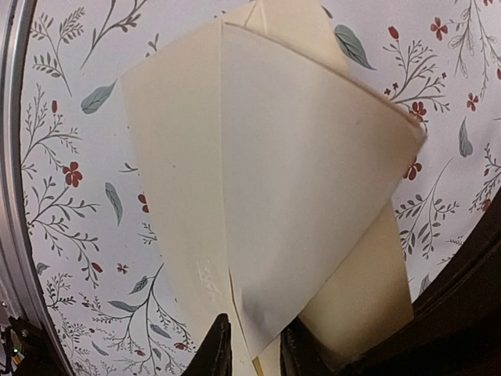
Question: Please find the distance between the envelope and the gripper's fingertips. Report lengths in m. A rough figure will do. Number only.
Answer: 0.06

